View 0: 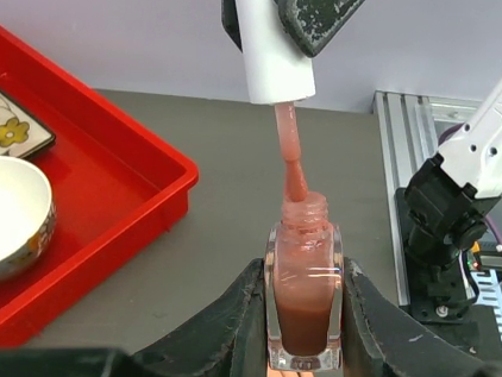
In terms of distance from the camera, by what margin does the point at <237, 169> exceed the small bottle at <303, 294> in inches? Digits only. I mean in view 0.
21.4

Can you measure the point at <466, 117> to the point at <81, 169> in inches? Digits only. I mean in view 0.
23.4

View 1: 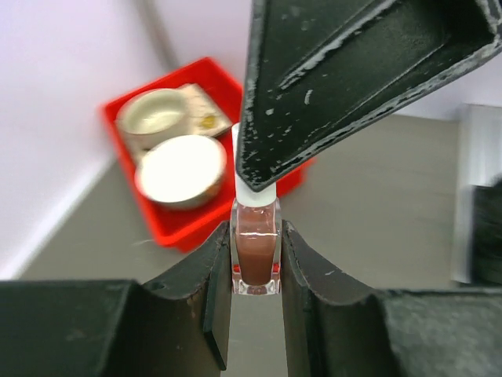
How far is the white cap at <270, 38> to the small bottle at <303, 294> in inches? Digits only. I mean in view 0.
2.4

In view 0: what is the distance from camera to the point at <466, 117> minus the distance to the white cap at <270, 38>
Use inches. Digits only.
25.0

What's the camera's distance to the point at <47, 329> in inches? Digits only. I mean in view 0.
19.9

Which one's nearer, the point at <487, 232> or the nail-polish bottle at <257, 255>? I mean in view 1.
nail-polish bottle at <257, 255>

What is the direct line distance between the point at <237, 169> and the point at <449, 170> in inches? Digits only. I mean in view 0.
11.9

